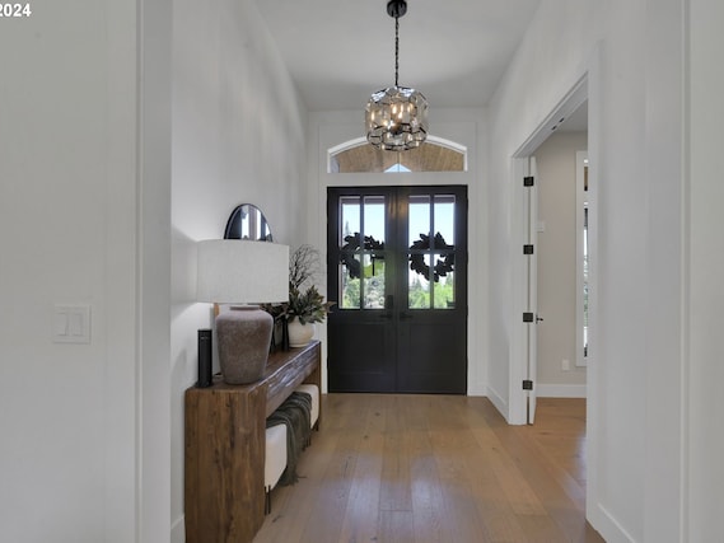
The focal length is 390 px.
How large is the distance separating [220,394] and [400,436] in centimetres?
178

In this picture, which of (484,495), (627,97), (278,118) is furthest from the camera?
(278,118)

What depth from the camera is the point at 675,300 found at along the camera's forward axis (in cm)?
113

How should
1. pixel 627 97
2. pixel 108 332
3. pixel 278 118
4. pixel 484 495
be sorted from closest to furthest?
pixel 108 332, pixel 627 97, pixel 484 495, pixel 278 118

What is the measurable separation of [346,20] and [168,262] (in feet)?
8.28

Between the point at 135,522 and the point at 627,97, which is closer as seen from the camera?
the point at 135,522

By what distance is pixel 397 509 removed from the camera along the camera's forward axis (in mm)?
2120

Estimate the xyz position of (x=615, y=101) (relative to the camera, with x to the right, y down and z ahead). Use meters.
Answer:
(1.21, -0.81, 1.80)

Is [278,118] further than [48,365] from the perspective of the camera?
Yes

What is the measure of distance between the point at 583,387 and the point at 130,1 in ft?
15.6

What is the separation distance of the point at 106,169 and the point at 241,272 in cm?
74

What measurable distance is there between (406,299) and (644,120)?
9.76 feet

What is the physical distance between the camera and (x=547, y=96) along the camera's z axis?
102 inches

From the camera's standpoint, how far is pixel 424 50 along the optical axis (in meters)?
3.28

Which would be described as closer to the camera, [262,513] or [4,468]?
[4,468]

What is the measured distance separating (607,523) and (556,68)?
8.54 feet

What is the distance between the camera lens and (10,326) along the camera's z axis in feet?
3.94

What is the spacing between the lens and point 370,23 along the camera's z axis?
2943 mm

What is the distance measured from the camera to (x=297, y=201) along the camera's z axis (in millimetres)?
3974

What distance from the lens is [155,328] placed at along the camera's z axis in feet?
3.98

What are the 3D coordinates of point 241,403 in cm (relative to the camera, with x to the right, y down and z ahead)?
(-55, 60, 180)

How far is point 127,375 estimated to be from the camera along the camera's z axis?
115cm

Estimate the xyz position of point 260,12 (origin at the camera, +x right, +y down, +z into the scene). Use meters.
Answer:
(-0.74, -1.89, 2.87)
